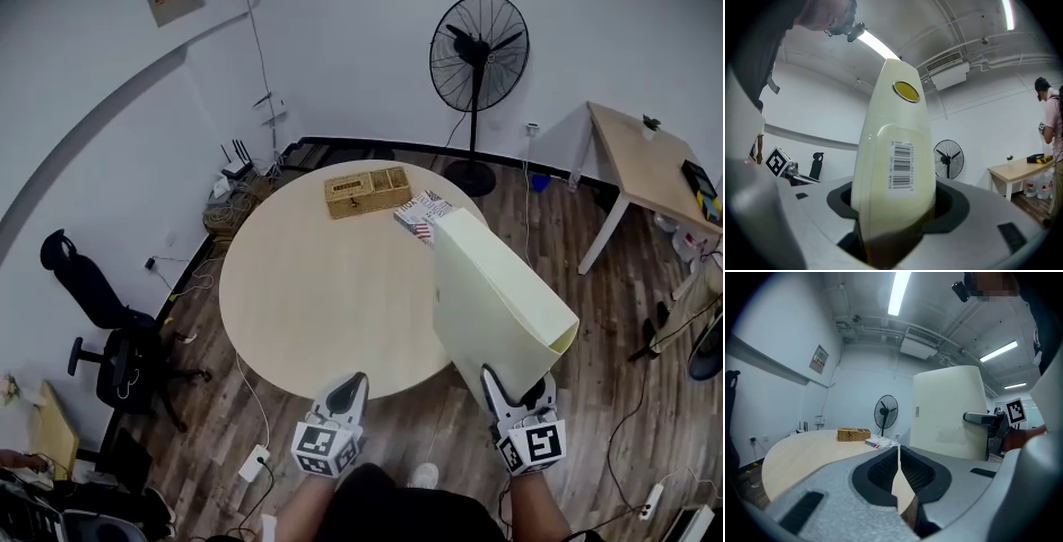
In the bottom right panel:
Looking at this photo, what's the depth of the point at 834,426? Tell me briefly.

Looks like 185 centimeters.

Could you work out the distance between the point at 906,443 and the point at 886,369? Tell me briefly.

Estimated: 228 centimeters.

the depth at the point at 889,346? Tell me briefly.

Roughly 212 centimeters from the viewpoint.

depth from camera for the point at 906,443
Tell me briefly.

Looks like 223 centimeters.

